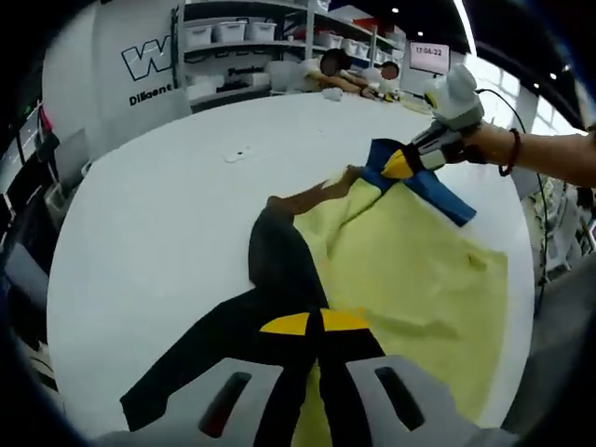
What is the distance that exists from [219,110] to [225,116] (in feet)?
0.54

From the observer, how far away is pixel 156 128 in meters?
0.65

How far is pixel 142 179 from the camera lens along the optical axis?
29.7 centimetres

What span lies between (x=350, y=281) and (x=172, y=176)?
337mm

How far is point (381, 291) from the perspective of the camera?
16.2 centimetres

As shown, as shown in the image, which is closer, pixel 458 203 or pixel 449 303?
pixel 449 303

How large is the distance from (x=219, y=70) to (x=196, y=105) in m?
0.65

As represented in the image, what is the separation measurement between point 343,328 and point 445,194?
325 millimetres

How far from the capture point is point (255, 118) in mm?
538

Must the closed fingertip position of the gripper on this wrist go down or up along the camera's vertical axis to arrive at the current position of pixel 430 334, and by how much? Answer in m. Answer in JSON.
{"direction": "down", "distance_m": 0.048}

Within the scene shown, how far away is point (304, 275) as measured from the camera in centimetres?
14.3

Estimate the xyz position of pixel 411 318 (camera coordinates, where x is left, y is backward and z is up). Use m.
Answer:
(-0.096, -0.141, -0.084)

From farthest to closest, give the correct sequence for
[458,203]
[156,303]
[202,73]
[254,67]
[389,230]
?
1. [254,67]
2. [202,73]
3. [458,203]
4. [389,230]
5. [156,303]

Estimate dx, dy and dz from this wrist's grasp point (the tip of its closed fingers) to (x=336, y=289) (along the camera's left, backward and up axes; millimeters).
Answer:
(-32, -39, -7)

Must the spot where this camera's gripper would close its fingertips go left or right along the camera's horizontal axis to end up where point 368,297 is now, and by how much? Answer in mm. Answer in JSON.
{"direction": "right", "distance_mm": 60}

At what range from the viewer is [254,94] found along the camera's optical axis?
2115 millimetres

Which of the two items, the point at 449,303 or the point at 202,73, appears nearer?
the point at 449,303

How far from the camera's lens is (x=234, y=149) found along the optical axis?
1.207 feet

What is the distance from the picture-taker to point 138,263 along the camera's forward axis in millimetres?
168

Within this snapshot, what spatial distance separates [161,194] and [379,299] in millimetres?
334

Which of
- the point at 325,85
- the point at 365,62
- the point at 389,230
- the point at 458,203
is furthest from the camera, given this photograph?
the point at 365,62

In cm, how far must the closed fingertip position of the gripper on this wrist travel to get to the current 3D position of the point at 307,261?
3.6

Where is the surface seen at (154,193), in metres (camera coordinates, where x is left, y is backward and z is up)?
(0.250, -0.263, 0.051)

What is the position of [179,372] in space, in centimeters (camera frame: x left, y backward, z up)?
(9.0, -9.2, -10.8)

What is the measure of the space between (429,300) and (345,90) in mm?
1428

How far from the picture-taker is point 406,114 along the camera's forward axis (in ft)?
2.71

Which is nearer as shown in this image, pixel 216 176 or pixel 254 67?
pixel 216 176
